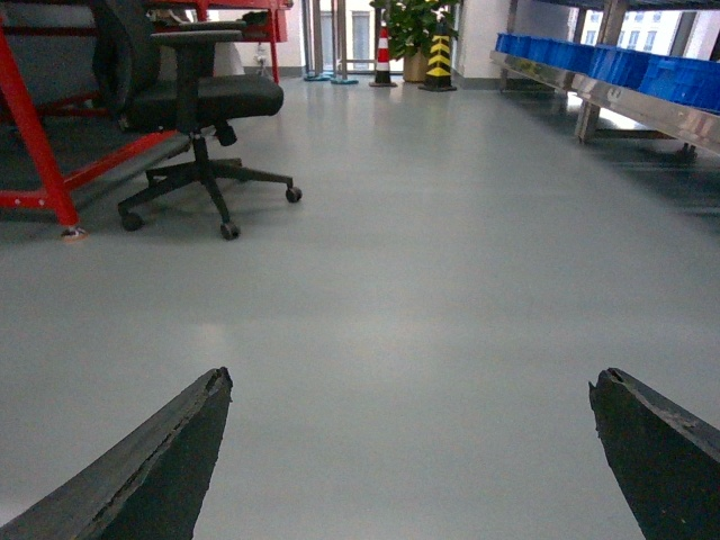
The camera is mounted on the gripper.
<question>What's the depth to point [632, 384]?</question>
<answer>Roughly 0.09 m from the viewpoint.</answer>
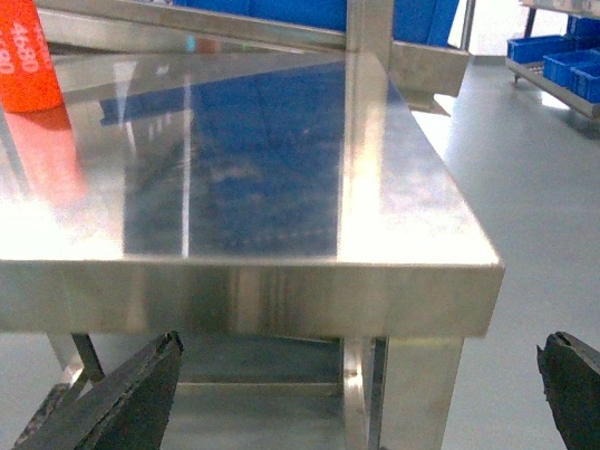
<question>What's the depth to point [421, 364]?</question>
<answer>Roughly 0.22 m from the viewpoint.</answer>
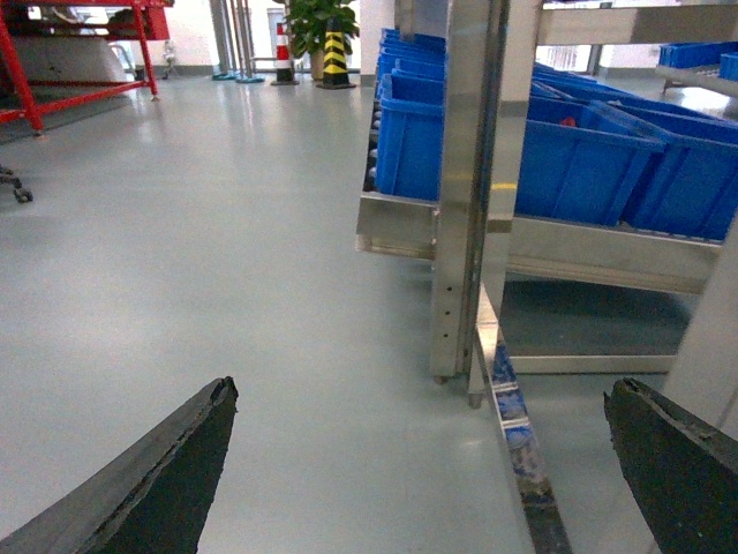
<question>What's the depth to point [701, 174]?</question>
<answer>Roughly 0.79 m from the viewpoint.</answer>
